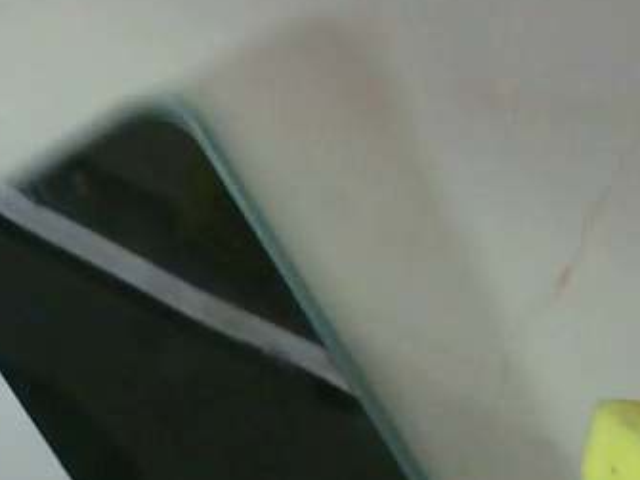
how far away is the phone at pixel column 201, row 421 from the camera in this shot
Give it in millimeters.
roughly 166 mm
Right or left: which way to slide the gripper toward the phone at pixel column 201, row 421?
left
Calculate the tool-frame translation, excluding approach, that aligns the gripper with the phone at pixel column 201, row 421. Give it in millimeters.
17 mm left, then 52 mm down
